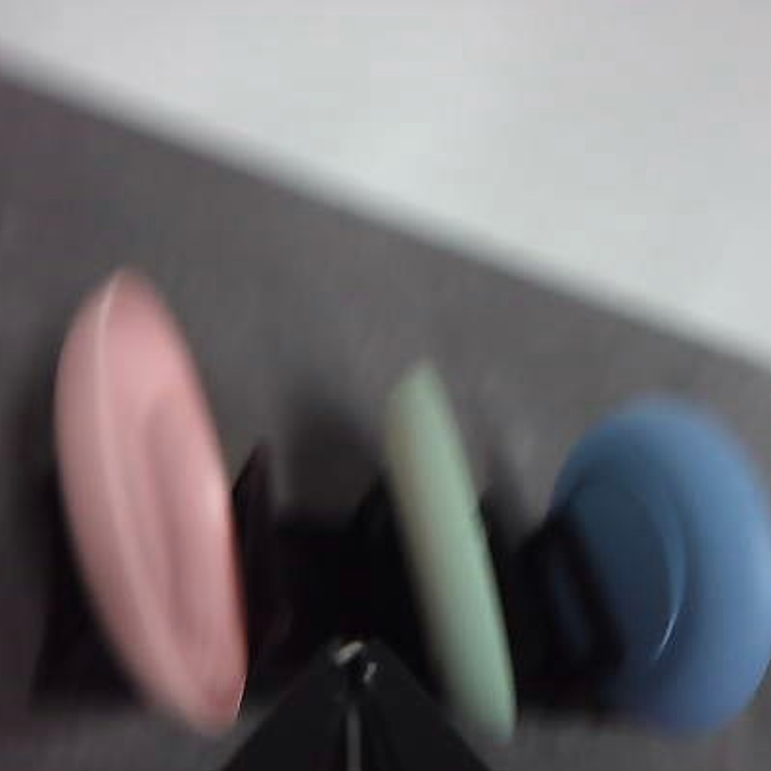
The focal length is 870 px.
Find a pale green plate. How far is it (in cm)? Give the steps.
Position in the image: (426, 465)
Edge pixels: (403, 379), (494, 736)
Span in the image = sqrt((494 - 403)^2 + (736 - 379)^2) = 368 px
True span: about 17.2 cm
Distance from the camera = focal length * true span / span in the image = 870 * 17.2 / 368 = 40.7 cm
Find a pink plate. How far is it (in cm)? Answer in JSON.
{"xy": [123, 493], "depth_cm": 28.3}
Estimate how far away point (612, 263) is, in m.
0.925
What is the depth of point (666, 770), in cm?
58.1
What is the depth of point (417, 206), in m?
0.829
